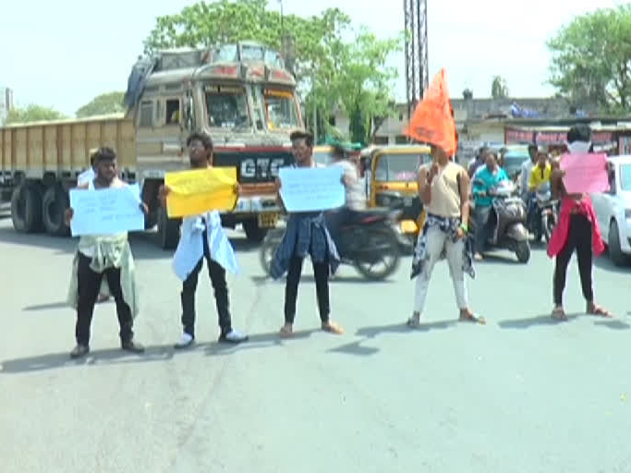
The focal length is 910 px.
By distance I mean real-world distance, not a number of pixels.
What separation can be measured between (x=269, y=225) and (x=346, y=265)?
3593 millimetres

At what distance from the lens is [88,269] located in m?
7.46

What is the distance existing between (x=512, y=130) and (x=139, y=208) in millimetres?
38470

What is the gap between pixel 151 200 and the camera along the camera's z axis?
1638cm

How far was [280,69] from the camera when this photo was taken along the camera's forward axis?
16313 millimetres

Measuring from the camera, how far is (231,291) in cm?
1103

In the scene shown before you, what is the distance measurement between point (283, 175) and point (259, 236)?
364 inches

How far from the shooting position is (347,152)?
12437mm

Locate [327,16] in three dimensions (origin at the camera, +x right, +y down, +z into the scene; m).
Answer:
(0.66, -12.14, 50.09)

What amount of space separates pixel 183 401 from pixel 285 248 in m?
2.31

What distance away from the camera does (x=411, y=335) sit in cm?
808

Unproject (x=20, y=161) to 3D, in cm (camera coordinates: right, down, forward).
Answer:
(-698, -178, 2153)

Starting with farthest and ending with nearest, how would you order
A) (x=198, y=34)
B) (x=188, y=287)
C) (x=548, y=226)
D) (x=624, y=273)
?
(x=198, y=34)
(x=548, y=226)
(x=624, y=273)
(x=188, y=287)

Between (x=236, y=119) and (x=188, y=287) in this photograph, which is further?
(x=236, y=119)

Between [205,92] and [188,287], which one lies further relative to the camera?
[205,92]

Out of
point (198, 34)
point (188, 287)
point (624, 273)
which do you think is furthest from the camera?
point (198, 34)

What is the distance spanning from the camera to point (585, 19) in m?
50.6

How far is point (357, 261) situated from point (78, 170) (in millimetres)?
9044

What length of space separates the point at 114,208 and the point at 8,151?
624 inches

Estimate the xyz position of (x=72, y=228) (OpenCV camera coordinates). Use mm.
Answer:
(-1968, -64, 7366)

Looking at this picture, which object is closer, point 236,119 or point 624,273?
point 624,273

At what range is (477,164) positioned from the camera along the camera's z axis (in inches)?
676

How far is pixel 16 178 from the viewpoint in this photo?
72.1ft
